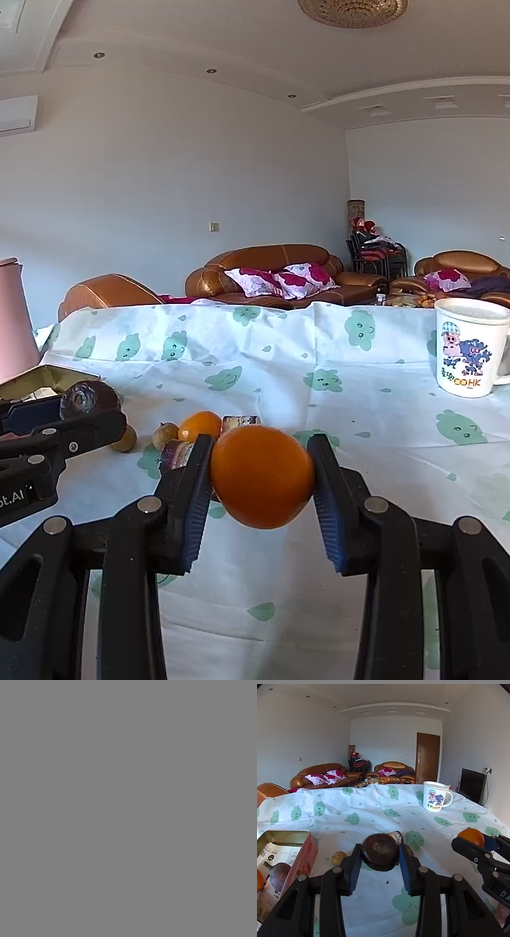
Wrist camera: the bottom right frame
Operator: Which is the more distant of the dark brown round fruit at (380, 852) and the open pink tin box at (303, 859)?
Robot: The open pink tin box.
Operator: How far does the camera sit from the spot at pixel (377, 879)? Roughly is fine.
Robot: 0.17 meters.
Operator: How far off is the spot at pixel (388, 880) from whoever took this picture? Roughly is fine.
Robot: 0.17 meters.
